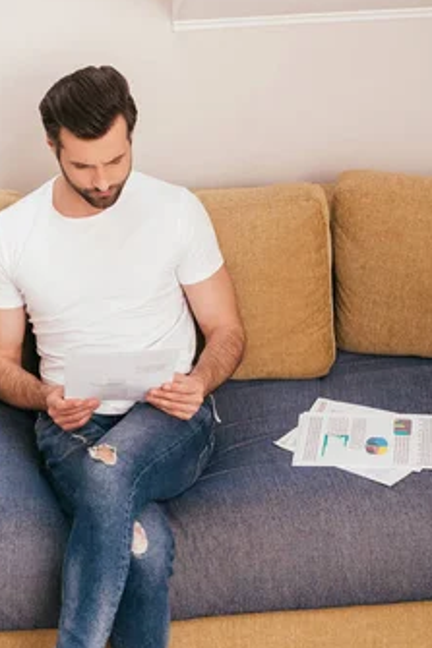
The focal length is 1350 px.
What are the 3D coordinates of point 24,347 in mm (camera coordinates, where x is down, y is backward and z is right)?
(51, -2957, -422)

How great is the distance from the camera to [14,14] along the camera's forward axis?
10.3ft

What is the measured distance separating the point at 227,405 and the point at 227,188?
0.59m

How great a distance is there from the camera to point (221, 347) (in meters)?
2.77

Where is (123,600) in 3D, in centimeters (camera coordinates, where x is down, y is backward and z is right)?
(49, -236, -16)

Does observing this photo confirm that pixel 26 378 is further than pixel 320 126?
No

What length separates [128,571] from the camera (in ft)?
7.72

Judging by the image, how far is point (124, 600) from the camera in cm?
236

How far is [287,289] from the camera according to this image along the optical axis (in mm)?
2992

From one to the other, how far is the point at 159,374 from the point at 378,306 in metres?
0.73

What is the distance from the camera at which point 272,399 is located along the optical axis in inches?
116

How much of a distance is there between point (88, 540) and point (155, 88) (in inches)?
51.9

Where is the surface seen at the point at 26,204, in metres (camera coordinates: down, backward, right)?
(-0.25, -2.76, -0.39)

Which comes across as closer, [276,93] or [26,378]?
[26,378]

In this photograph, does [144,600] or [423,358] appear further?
[423,358]

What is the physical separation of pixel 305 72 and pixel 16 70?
0.70 m

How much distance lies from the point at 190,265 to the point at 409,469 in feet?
1.97

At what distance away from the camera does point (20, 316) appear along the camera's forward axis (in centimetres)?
280

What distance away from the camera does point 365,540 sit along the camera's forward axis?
8.17 ft

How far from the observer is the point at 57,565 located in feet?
7.98

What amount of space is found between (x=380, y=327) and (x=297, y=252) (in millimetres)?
265
